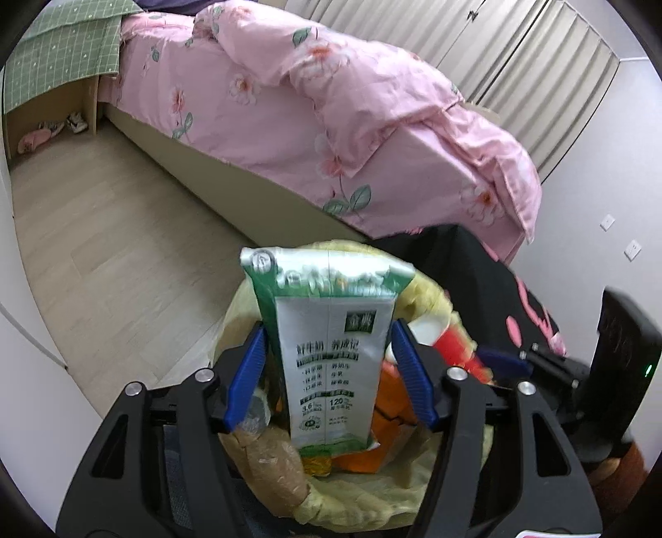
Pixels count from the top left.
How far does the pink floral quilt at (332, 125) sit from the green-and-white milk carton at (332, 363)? About 41.6 cm
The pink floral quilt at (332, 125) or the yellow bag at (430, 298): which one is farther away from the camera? The pink floral quilt
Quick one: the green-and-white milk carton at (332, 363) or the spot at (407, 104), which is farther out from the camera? The spot at (407, 104)
